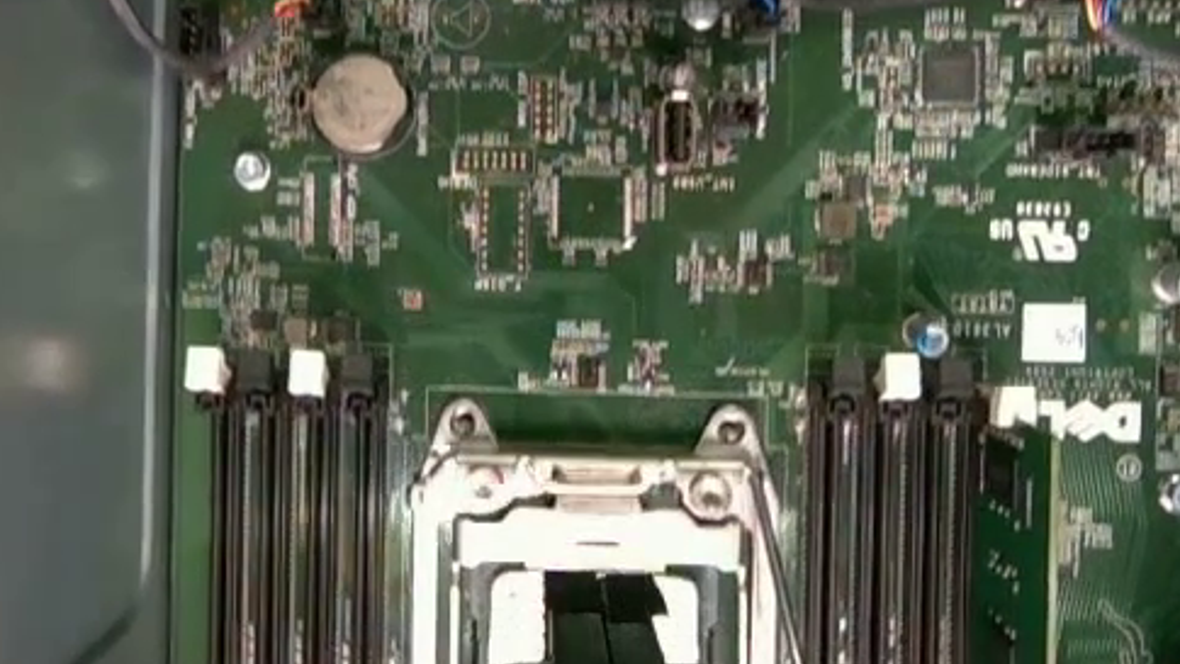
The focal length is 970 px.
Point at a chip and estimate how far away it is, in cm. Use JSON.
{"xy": [952, 69], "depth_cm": 20.0}
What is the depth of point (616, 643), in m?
0.12
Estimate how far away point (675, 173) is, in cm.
20.2
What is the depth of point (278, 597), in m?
0.20
